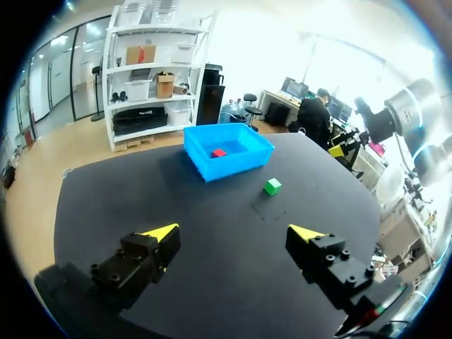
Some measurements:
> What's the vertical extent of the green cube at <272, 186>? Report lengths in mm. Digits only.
29
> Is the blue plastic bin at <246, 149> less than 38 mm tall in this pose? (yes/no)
No.
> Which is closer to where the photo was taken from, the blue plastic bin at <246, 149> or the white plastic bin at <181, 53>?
blue plastic bin
